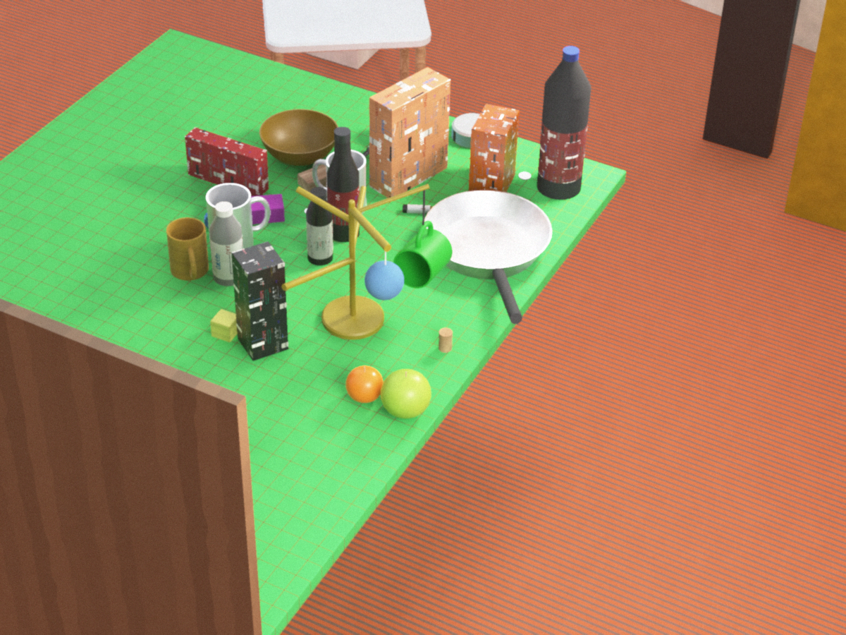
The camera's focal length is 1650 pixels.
**Question:** Where along the depth axis is the box @ <226, 161>, counting from the camera (metres)?
**Answer:** Roughly 3.20m

**Question:** Do you think the spot at <640, 218> or the bottle @ <342, 182> is closer to the camera?
**Answer:** The bottle @ <342, 182>

**Question:** If you measured straight from the box @ <226, 161> to the bottle @ <342, 182> with a ruler, what would you get (metres)?
**Answer:** Roughly 0.29m

**Question:** Give me the range from the camera to the spot at <252, 283>. Answer in metres.
**Answer:** Roughly 2.75m

**Question:** Of the two, the spot at <271, 29> and the spot at <565, 179>, which one is farther back?
**Answer:** The spot at <271, 29>

